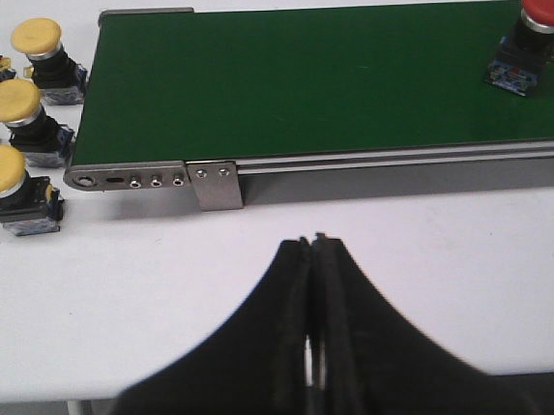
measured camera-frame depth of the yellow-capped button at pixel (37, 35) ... 377 millimeters
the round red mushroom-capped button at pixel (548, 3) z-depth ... 323 millimeters
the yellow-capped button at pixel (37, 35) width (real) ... 36 millimeters
